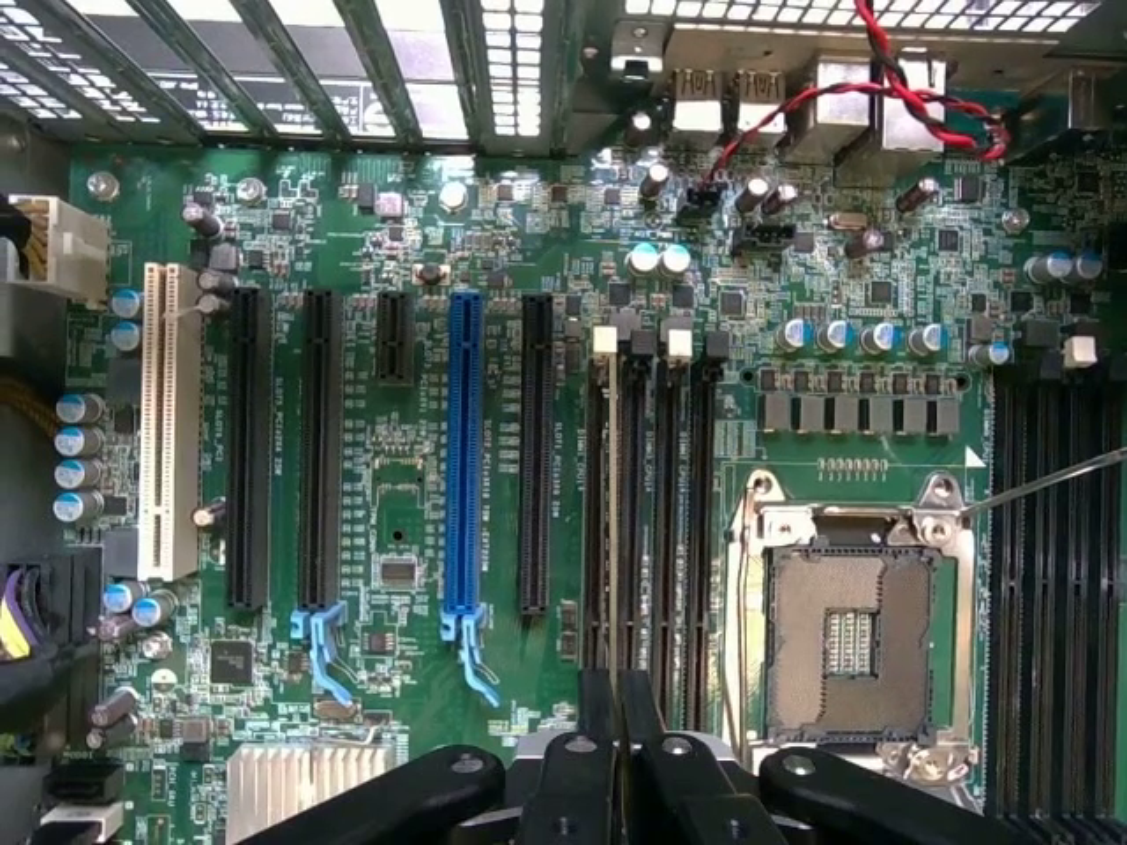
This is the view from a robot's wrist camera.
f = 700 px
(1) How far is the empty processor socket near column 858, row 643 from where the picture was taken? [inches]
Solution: about 8.3 in
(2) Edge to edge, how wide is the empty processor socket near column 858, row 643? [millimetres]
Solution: about 50 mm
